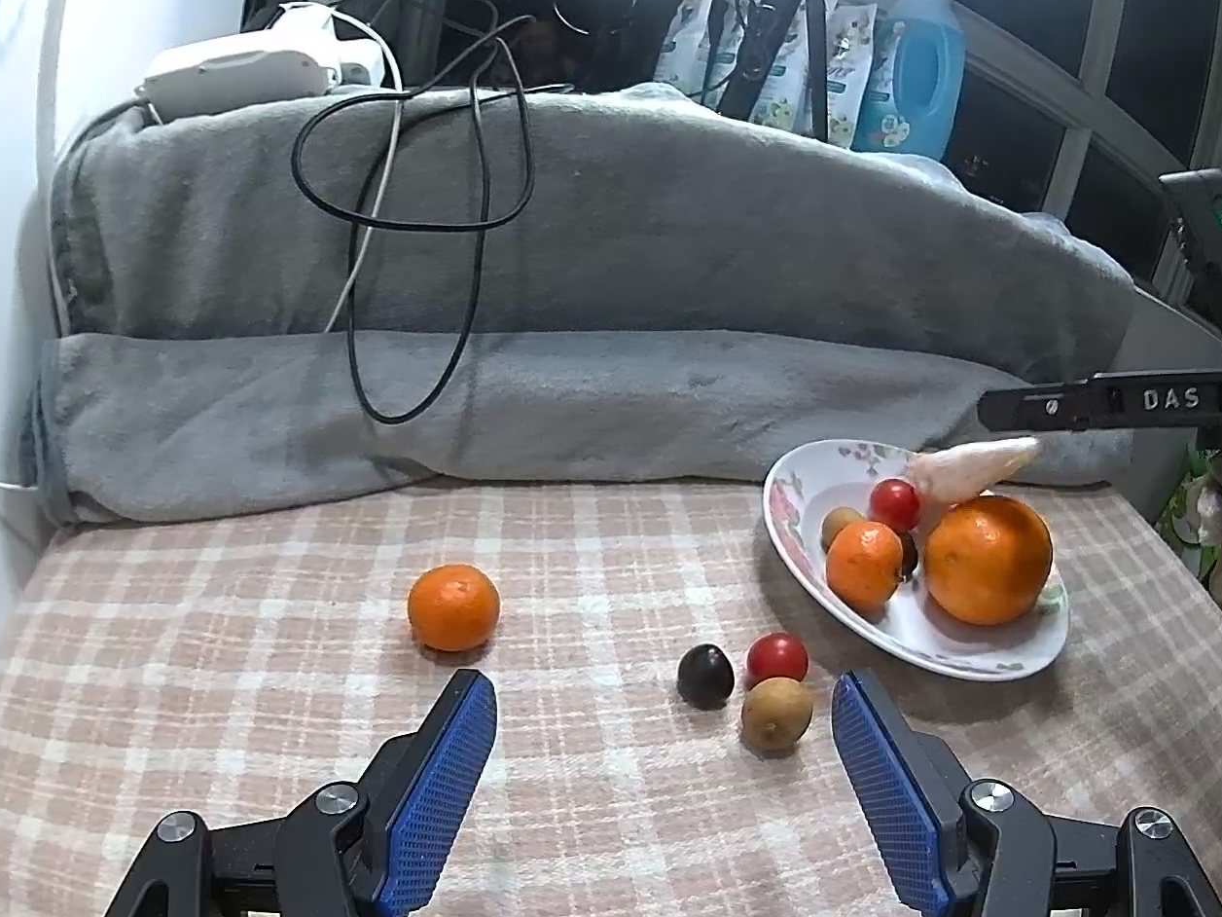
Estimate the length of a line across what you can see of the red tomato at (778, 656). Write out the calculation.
Actual size ≈ 2.5 cm
Endpoints: (746, 657), (808, 656)
Apparent size = √((808 - 746)² + (657 - 656)²) = 62 px
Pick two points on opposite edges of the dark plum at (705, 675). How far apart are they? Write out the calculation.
Actual size ≈ 2.6 cm
Endpoints: (705, 643), (705, 710)
Apparent size = 710 - 643 = 67 px
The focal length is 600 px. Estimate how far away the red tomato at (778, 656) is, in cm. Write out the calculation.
Distance = focal length × actual size / apparent size = 600 × 2.5 / 62 = 24.2 cm
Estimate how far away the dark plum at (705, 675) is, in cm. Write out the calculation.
Distance = focal length × actual size / apparent size = 600 × 2.6 / 67 = 23.3 cm
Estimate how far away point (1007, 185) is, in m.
1.10
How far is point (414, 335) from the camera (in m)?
0.28
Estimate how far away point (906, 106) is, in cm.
54.7
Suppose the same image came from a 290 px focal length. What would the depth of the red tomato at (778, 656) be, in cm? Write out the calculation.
Distance = focal length × actual size / apparent size = 290 × 2.5 / 62 = 11.7 cm
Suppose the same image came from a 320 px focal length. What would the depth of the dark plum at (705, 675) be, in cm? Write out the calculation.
Distance = focal length × actual size / apparent size = 320 × 2.6 / 67 = 12.4 cm
